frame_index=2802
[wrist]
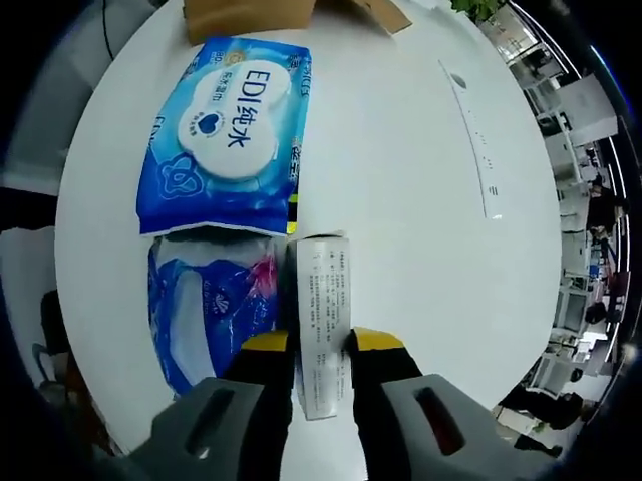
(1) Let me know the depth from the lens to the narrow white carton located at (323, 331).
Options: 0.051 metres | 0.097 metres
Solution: 0.097 metres
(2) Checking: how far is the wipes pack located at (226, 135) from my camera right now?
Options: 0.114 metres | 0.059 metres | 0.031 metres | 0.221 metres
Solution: 0.114 metres
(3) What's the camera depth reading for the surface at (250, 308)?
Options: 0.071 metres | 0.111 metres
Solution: 0.111 metres
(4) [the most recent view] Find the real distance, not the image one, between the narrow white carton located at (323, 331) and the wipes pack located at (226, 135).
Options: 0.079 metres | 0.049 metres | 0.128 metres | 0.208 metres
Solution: 0.128 metres
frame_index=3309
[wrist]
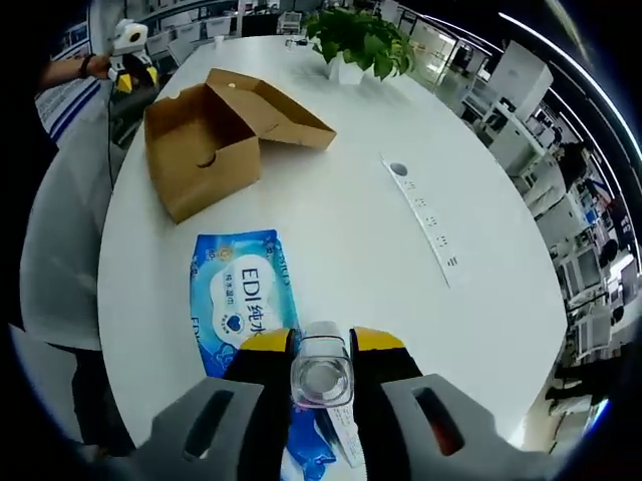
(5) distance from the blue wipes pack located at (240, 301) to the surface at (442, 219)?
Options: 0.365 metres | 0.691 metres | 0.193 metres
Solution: 0.365 metres
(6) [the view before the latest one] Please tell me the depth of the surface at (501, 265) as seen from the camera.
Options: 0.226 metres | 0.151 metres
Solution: 0.226 metres
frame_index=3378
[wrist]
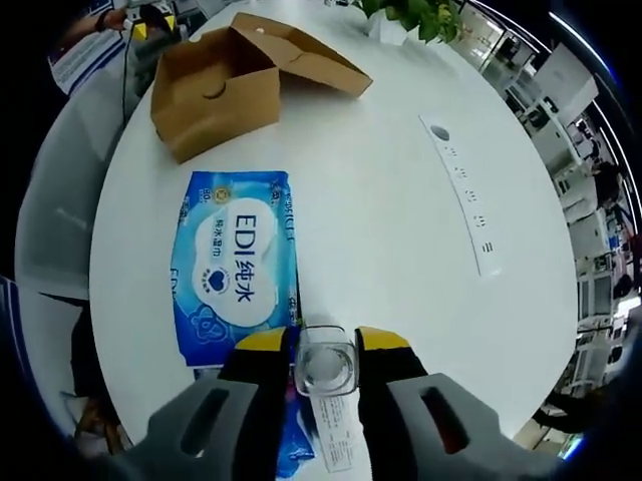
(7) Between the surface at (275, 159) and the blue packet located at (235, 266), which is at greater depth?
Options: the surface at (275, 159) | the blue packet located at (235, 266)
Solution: the surface at (275, 159)
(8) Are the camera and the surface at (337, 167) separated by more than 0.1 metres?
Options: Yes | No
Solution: Yes
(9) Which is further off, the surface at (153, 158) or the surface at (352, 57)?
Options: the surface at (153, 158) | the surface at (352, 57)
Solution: the surface at (352, 57)
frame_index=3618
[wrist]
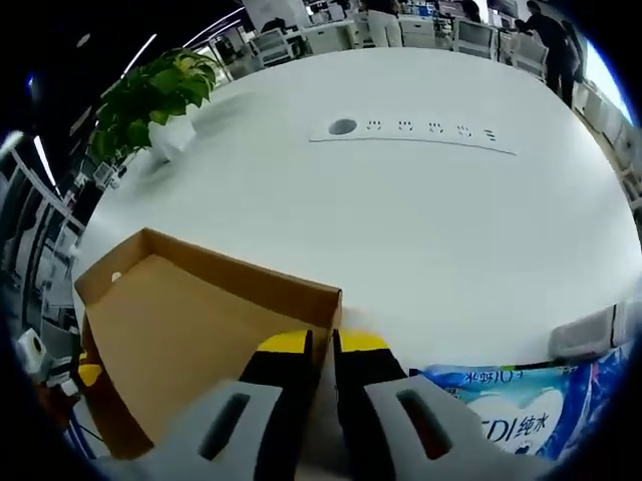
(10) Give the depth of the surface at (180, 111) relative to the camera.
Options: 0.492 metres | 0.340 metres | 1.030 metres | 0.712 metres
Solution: 0.340 metres
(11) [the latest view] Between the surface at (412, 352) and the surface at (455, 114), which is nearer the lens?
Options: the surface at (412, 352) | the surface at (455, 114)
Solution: the surface at (412, 352)
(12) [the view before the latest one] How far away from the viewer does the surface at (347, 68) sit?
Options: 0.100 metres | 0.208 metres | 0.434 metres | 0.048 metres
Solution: 0.208 metres
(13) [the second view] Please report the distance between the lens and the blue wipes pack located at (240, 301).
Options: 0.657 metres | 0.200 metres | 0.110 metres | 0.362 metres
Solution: 0.200 metres
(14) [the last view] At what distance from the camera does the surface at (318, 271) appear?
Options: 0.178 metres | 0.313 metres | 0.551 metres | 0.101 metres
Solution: 0.178 metres
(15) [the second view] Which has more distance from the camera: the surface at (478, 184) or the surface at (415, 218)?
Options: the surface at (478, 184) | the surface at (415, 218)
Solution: the surface at (478, 184)
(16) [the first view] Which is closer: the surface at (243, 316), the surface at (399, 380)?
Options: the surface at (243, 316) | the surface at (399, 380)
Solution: the surface at (399, 380)
